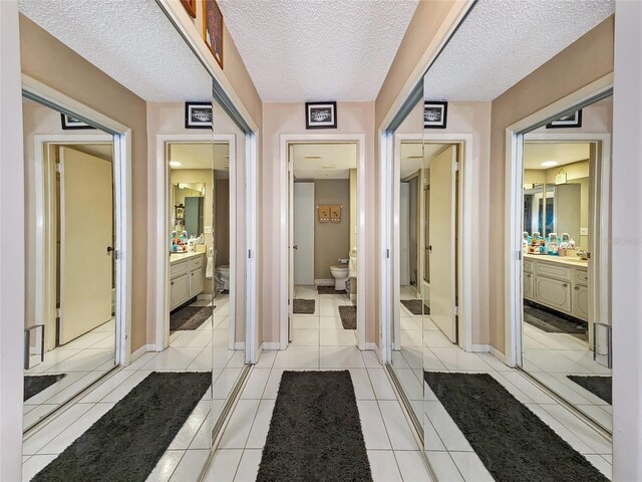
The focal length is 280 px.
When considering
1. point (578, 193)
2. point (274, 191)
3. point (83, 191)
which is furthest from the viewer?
point (274, 191)

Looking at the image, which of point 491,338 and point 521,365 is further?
point 491,338

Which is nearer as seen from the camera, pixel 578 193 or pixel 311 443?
pixel 578 193

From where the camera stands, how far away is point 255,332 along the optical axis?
2.57 meters

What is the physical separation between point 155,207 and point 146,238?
4.8 inches

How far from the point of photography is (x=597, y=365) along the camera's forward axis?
543 millimetres

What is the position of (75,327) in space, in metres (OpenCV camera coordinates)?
(-0.58, 0.20, 0.67)

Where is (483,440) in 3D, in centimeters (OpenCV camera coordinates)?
(58, 72, 102)

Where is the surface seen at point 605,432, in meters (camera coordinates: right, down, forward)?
(0.54, 0.36, 0.54)

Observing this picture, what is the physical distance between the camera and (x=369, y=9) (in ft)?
5.52

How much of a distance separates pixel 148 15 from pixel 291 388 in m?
2.27

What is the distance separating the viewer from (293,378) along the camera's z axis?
7.61 feet

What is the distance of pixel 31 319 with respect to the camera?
0.56 meters

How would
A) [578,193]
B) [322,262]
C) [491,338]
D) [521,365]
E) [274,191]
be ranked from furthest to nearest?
[322,262] > [274,191] > [491,338] > [521,365] > [578,193]

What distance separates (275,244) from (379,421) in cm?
174

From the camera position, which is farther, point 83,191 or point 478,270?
point 478,270

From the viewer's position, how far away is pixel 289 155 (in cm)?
298

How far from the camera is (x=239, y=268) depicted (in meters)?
2.36

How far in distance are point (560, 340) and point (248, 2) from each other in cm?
210

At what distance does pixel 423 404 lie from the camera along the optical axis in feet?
5.04

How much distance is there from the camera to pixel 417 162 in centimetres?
182

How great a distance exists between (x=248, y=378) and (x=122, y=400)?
1.58 m

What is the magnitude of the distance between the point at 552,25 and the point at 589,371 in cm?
75
